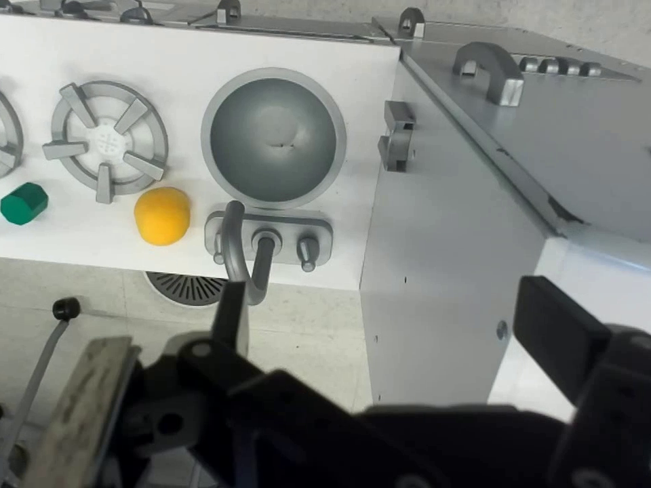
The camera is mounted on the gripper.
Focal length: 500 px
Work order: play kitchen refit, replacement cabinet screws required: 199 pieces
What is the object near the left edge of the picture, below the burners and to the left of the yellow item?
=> It is a small green block with flat sides.
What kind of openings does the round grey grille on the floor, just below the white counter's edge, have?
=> Narrow dark slots
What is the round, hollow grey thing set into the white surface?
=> It is a toy kitchen sink basin.
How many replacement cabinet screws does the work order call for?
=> The work order calls for 199 pieces.
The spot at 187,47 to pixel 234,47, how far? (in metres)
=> 0.051 m.
